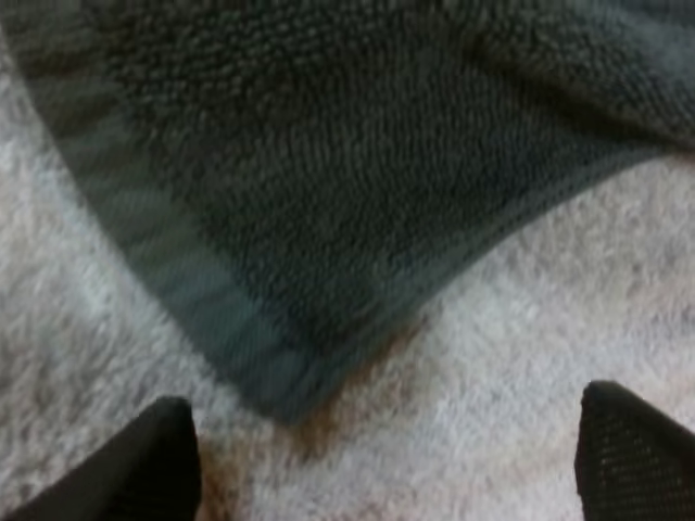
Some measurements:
Which sits closer to the camera, pixel (103, 97) or pixel (431, 232), in this frame?
Pixel (103, 97)
How far is pixel (530, 127) from me, looking through this camera?
14.3 centimeters
does pixel (241, 314) sit further than 9 centimeters away from the lens
Yes
Between pixel (29, 380) and pixel (178, 51), how far is it?
6.2 centimeters
For this image, determine the depth of pixel (29, 380).
11.2 centimeters
How much distance separates the camera from pixel (178, 51)?
11.8 centimeters
